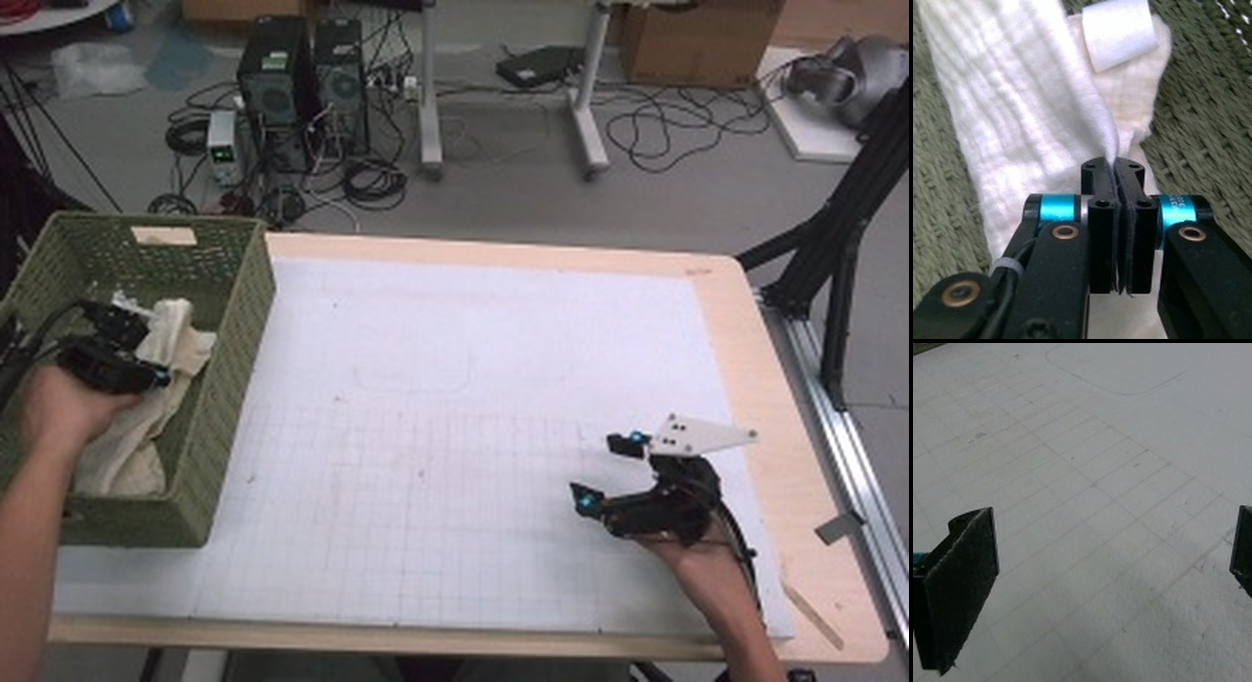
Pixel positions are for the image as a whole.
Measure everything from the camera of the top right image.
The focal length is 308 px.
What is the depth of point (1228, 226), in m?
0.13
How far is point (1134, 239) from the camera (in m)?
0.08
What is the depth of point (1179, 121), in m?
0.14
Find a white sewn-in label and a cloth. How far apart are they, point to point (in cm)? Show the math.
White sewn-in label: at (1118, 32), depth: about 13.4 cm
Cloth: at (1021, 106), depth: about 12.2 cm
Gap across the image: about 5.3 cm
Depth gap = 13.4 - 12.2 = 1.2 cm
Total distance = sqrt(gap across the image^2 + depth gap^2) = sqrt(5.3^2 + 1.2^2) = 5.4 cm
